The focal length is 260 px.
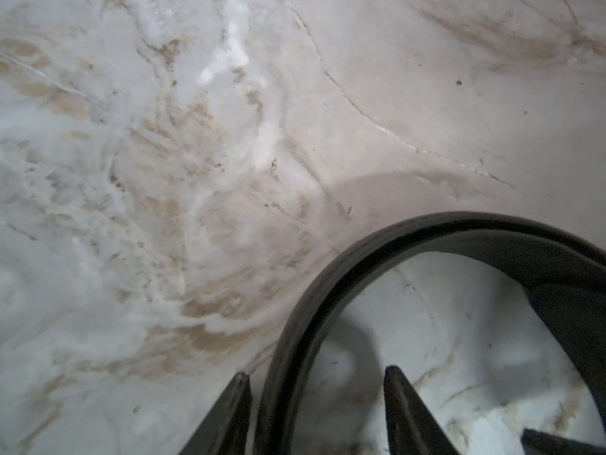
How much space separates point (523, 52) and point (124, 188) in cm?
19.9

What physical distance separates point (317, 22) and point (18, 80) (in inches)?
5.17

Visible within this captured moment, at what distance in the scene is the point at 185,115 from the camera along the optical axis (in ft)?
0.38

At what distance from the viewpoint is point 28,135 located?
4.33 inches

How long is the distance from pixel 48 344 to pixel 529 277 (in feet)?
0.60

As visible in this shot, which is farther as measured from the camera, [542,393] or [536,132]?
[536,132]

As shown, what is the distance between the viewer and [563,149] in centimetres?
12.4

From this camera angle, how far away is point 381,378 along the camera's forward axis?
0.10 m

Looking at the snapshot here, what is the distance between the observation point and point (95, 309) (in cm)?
9.8

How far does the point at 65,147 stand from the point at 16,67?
4.1 cm

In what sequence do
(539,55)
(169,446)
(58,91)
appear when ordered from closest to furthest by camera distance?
(169,446)
(58,91)
(539,55)

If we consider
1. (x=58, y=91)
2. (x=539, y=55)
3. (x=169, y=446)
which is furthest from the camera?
(x=539, y=55)

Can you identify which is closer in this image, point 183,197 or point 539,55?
point 183,197

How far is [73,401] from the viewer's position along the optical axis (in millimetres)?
91

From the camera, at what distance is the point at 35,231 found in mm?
103

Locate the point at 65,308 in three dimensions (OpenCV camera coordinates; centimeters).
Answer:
(-8.7, 2.8, 9.8)

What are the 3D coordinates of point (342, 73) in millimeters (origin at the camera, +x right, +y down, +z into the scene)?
(19, -67, 125)

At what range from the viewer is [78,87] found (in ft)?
0.38

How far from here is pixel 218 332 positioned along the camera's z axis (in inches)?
3.88

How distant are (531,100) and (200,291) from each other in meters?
0.17

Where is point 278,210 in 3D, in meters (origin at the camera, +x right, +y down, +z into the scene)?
(-0.010, -0.006, 0.110)

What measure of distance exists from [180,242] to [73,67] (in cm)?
8.7
